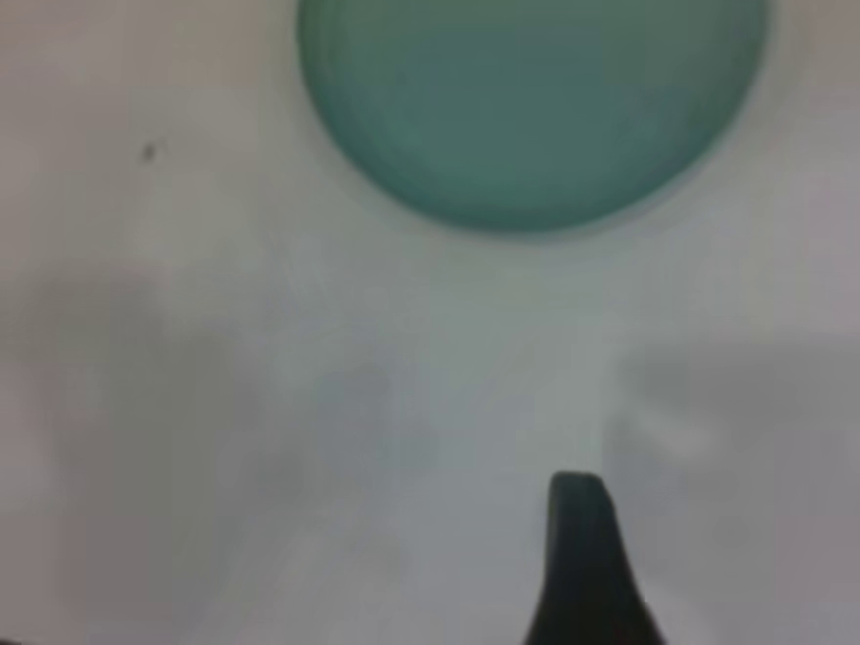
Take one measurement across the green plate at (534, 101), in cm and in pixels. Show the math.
Actual size ≈ 18.0 cm
Edges: (319, 116), (734, 116)
Apparent size = 734 - 319 = 415 px
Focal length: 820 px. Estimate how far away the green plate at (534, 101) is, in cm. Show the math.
Distance = focal length × actual size / apparent size = 820 × 18.0 / 415 = 35.6 cm
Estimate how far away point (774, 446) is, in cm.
33.3
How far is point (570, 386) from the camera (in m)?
0.352
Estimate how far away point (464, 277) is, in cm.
36.6
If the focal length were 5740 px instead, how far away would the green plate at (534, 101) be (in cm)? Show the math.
Distance = focal length × actual size / apparent size = 5740 × 18.0 / 415 = 249.0 cm
